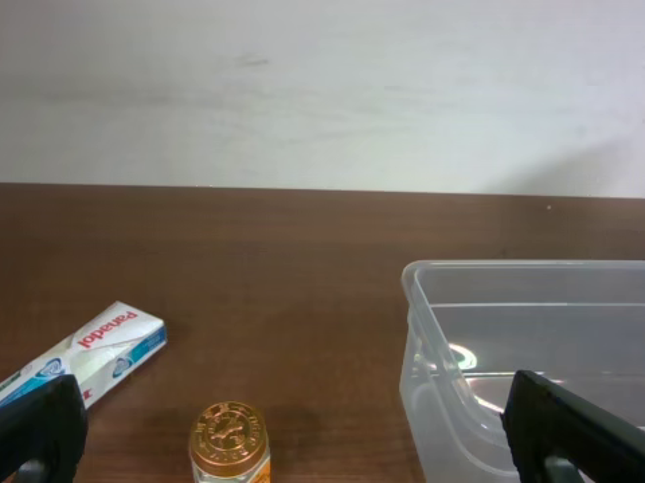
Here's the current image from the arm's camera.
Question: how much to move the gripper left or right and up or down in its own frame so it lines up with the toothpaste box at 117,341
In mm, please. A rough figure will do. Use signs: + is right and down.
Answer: -131, +128

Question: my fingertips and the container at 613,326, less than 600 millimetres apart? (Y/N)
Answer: Y.

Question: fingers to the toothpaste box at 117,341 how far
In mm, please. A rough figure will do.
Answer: 255

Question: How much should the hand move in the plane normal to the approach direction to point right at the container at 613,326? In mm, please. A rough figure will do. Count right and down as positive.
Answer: +227, +121

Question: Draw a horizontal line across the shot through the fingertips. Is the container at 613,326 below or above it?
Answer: Above.

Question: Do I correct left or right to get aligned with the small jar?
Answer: left

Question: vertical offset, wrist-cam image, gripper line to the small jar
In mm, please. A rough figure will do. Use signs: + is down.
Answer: +117

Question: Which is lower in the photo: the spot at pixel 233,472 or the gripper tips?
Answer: The spot at pixel 233,472.

